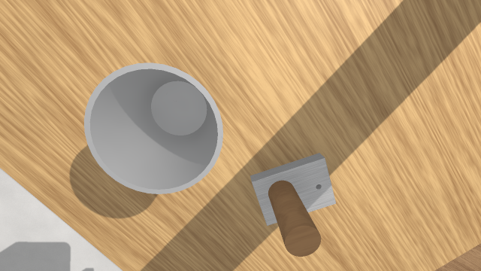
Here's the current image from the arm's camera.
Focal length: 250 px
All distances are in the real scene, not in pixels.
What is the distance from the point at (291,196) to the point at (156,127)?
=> Approximately 122 mm
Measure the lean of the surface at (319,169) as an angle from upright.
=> Approximately 90 degrees
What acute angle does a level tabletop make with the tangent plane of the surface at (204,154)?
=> Approximately 81 degrees
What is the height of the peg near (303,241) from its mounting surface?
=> Approximately 63 mm
